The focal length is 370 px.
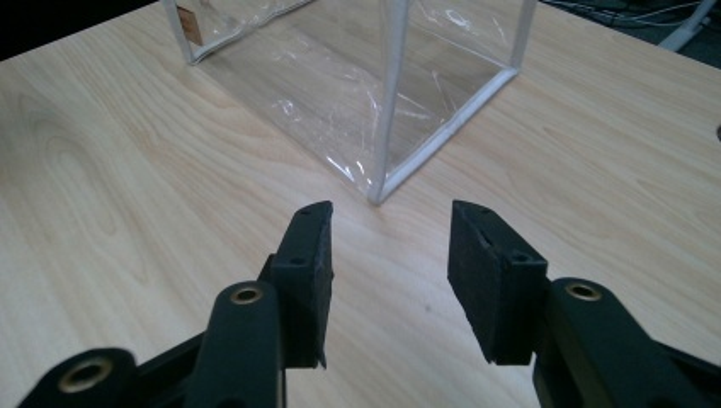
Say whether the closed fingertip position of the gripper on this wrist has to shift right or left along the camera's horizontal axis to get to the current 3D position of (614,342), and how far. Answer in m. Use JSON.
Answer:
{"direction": "right", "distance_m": 0.030}

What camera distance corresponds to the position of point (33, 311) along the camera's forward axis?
21.7 cm

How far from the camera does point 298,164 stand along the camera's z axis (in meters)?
0.28

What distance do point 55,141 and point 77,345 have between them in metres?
0.18

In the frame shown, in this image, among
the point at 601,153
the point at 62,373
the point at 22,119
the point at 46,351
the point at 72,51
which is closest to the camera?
the point at 62,373

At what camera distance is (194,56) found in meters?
0.36

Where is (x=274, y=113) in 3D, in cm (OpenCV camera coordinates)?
(-7.3, -7.8, 31.6)

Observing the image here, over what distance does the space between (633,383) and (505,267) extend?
0.03 meters

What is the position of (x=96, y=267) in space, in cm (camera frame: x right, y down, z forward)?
(-16.8, 4.1, 23.3)

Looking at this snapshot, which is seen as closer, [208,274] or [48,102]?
[208,274]

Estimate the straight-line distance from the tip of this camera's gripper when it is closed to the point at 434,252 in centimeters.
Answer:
13.3

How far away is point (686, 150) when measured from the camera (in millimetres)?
283

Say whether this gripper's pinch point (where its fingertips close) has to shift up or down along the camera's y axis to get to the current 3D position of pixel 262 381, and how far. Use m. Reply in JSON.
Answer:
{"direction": "down", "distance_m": 0.018}

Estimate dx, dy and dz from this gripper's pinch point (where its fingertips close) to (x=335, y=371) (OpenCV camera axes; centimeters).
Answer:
(-2.2, 8.3, 8.5)

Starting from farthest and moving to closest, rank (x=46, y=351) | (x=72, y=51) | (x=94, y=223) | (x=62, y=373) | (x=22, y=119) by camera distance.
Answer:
(x=72, y=51), (x=22, y=119), (x=94, y=223), (x=46, y=351), (x=62, y=373)

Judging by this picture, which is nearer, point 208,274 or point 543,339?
point 543,339

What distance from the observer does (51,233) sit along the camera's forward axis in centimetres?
24.8

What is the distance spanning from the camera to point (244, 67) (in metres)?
0.35

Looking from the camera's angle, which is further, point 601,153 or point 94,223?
point 601,153

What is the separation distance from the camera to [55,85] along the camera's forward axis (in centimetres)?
34.0

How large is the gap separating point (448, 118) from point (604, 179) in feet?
0.41

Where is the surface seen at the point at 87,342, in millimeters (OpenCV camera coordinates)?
(-154, 78, 207)

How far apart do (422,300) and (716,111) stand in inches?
12.06

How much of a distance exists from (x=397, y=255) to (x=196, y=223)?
0.452ft

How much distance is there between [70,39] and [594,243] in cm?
51.7

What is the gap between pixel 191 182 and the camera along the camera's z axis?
0.27 m

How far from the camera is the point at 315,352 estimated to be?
0.08m
